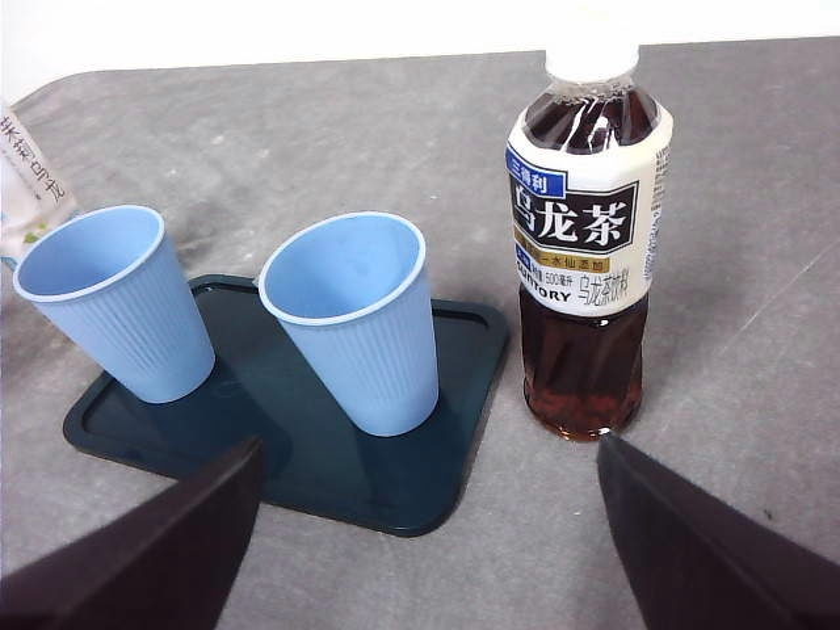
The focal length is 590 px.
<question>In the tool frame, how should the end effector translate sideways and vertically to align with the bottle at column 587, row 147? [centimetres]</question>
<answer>right 5.2 centimetres, up 5.2 centimetres</answer>
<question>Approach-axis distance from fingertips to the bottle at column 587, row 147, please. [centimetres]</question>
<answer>10.0 centimetres</answer>
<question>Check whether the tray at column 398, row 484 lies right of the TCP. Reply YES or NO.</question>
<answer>NO</answer>
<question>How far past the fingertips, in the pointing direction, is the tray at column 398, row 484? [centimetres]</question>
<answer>15.4 centimetres</answer>
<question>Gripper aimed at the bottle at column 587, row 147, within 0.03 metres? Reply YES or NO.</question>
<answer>NO</answer>
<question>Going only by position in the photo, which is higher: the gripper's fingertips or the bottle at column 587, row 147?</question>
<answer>the bottle at column 587, row 147</answer>
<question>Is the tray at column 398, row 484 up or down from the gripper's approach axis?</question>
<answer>down</answer>
